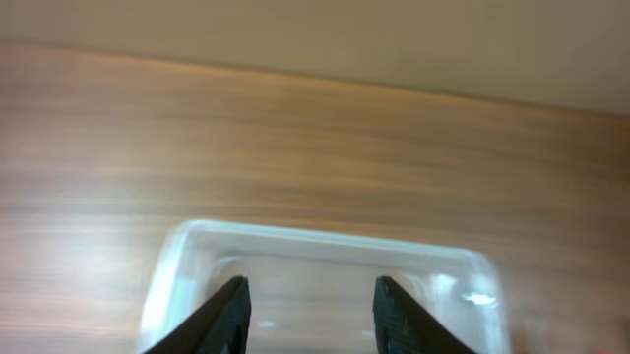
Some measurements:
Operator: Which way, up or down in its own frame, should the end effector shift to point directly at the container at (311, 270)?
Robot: down
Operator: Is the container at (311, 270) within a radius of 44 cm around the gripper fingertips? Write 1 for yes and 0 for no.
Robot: 1
